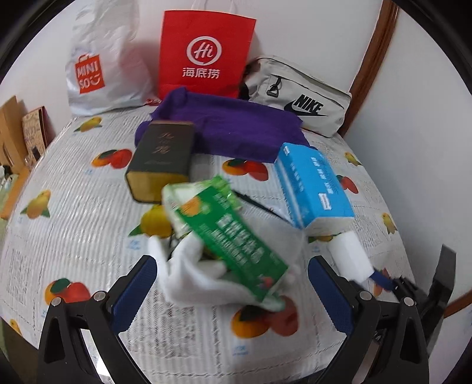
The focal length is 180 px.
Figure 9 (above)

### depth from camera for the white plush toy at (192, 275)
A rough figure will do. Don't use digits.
thirteen centimetres

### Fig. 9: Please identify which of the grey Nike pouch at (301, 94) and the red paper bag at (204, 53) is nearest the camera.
the red paper bag

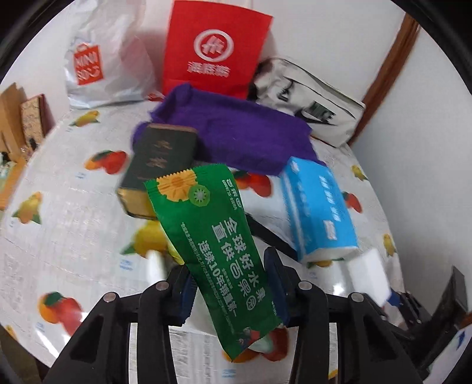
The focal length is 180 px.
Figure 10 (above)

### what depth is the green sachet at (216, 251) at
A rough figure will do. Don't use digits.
nine centimetres

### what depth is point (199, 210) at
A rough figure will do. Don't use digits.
nine centimetres

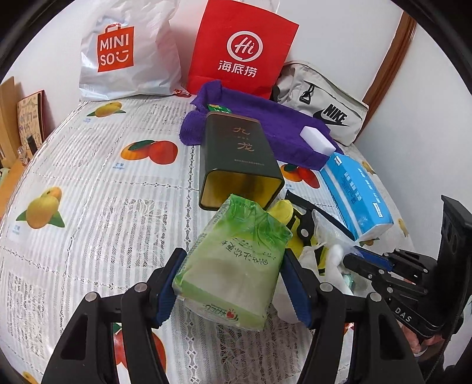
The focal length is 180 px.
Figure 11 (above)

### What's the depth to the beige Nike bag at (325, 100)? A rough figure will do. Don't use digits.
forty centimetres

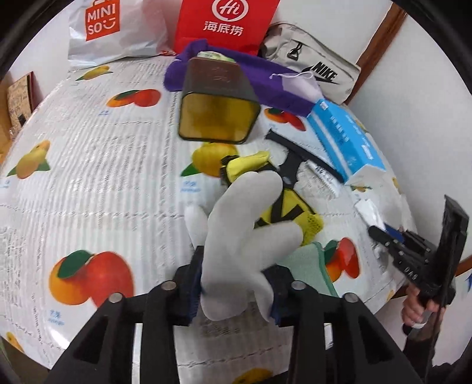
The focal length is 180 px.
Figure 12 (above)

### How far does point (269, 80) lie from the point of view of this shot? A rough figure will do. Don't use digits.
thirty-five centimetres

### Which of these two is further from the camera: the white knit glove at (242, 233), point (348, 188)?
point (348, 188)

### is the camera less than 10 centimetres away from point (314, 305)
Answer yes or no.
yes

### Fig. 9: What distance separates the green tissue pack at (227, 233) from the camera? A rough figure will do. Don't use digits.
seventeen centimetres

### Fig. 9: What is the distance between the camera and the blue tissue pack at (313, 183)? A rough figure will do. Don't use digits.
twenty-four centimetres

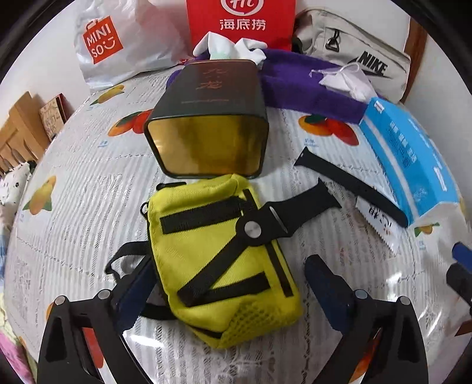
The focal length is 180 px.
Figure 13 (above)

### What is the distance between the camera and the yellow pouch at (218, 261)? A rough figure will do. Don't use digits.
ten centimetres

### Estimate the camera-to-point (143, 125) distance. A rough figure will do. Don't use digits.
nineteen centimetres

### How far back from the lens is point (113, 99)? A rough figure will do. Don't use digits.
twenty-four centimetres

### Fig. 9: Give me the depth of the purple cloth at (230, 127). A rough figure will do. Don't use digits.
thirty-eight centimetres

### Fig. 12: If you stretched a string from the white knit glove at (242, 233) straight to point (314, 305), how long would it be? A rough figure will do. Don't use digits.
five centimetres

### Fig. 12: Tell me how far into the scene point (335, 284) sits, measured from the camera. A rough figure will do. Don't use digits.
sixteen centimetres

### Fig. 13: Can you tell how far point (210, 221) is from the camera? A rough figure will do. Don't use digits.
eleven centimetres

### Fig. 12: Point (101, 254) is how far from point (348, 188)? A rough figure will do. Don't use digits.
thirty-one centimetres

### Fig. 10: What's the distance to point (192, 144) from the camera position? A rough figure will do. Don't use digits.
twenty-two centimetres

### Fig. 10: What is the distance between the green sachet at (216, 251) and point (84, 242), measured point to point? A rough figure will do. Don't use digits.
twenty centimetres

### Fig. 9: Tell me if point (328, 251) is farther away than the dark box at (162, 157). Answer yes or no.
yes

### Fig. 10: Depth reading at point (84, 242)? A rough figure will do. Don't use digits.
seventeen centimetres

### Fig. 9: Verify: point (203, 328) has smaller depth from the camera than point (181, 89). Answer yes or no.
yes

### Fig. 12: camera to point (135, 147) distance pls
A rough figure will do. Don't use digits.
sixteen centimetres

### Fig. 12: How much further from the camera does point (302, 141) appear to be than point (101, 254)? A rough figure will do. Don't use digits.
fifteen centimetres

